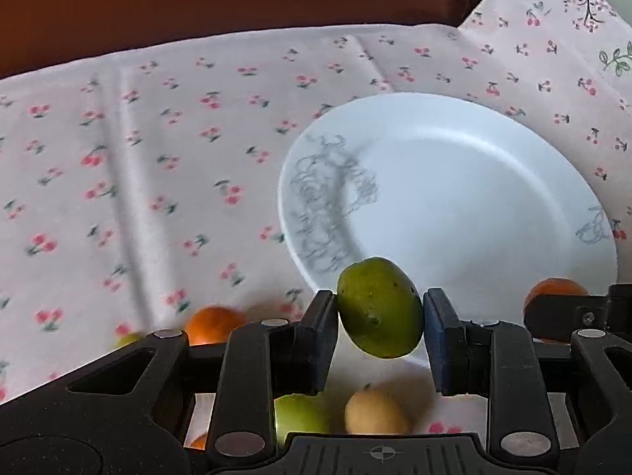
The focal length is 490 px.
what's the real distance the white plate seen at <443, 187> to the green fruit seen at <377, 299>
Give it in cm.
17.1
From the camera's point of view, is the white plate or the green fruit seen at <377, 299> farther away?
white plate
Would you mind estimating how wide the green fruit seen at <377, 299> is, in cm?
2.4
